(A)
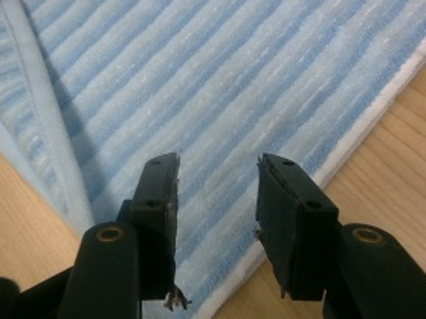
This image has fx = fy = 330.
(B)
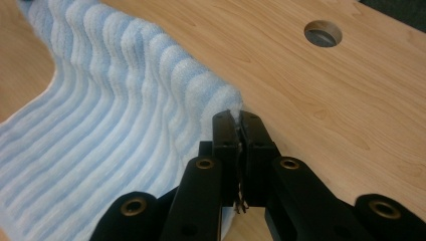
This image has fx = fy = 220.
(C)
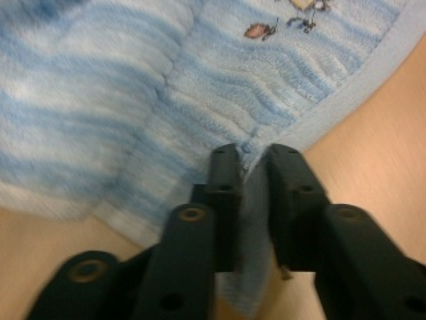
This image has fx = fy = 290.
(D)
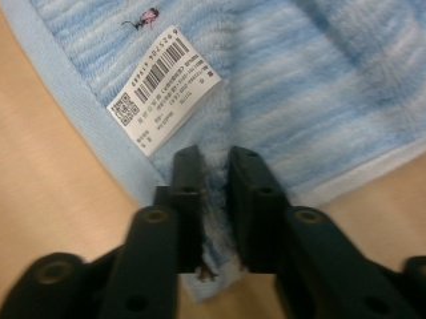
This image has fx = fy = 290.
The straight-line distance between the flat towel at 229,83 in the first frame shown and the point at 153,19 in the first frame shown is 7.0 centimeters.
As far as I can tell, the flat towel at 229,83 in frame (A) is 19.3 centimeters from the camera.
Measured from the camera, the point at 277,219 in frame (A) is 8.9 centimeters away.
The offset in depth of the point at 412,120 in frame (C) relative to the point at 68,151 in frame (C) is 2.4 centimeters.
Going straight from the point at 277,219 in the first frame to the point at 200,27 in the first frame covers 15.6 centimeters.
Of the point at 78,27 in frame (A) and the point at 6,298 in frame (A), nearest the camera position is the point at 6,298 in frame (A).
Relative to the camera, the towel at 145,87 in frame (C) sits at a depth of 11.7 centimeters.
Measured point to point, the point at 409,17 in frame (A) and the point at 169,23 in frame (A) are 14.1 centimeters apart.
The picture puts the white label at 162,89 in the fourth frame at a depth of 12.0 centimeters.
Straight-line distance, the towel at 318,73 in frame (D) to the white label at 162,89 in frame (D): 6.7 centimeters.
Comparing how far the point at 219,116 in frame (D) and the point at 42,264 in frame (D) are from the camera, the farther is the point at 219,116 in frame (D).
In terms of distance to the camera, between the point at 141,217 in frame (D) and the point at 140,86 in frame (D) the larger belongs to the point at 140,86 in frame (D).
